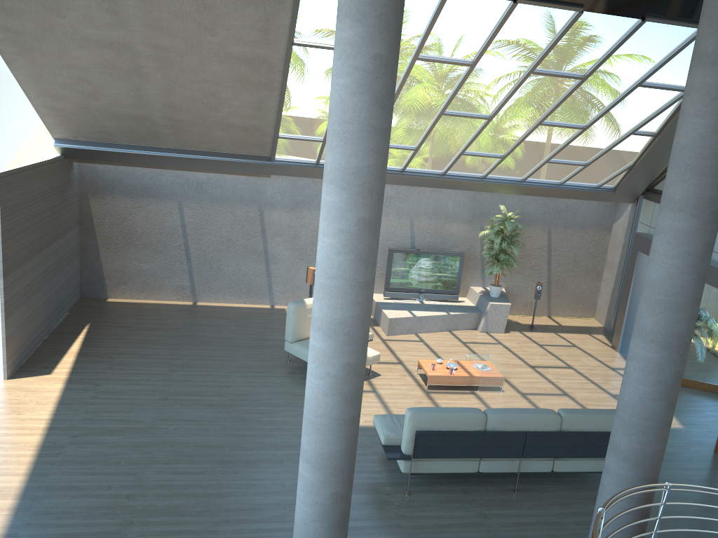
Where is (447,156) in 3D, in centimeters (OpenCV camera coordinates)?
(150, -190, 1050)

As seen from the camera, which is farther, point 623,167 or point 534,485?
point 623,167

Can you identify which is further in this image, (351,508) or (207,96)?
(207,96)

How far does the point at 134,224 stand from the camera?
11.7 meters

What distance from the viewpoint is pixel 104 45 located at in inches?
297

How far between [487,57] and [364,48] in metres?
4.72

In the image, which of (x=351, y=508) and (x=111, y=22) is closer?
(x=351, y=508)

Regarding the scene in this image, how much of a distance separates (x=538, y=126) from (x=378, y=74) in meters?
6.50

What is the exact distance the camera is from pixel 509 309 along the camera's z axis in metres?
12.2

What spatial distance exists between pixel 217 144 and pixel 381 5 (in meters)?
7.26

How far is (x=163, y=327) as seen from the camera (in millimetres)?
10772

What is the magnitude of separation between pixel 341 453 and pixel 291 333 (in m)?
5.56

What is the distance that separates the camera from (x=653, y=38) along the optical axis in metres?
7.27

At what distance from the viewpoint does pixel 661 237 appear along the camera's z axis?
422cm

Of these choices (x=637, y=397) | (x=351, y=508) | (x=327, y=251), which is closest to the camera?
(x=327, y=251)

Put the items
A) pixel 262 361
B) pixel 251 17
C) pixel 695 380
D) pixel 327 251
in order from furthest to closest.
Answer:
pixel 695 380 → pixel 262 361 → pixel 251 17 → pixel 327 251

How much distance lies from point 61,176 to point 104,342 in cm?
286

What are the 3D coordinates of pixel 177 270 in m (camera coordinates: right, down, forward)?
(-3.53, 0.03, 12.06)

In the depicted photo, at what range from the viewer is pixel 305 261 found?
12.4 metres

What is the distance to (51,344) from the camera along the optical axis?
9.60 metres

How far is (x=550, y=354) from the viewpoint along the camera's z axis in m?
11.3

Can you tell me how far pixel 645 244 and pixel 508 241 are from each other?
245 cm

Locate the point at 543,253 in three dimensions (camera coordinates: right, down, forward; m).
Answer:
(3.94, -0.32, 13.27)
